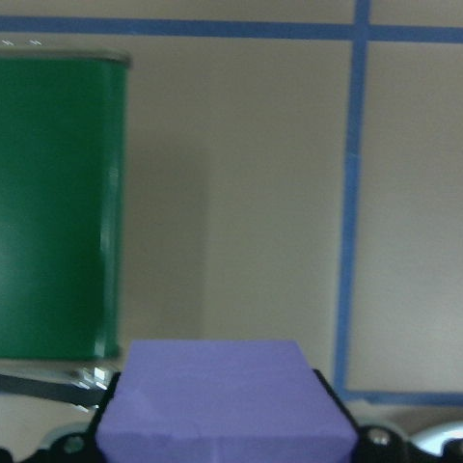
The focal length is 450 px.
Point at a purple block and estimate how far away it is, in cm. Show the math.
Pixel: (180, 410)
Edge pixels: (111, 401), (333, 401)
Size in pixels = 333 - 111 = 222 px
Real size ~ 6.2 cm
Distance = focal length * real size / size in pixels = 450 * 6.2 / 222 = 12.6 cm
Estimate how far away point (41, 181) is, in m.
0.22
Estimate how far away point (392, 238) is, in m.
0.29
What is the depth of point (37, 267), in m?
0.22
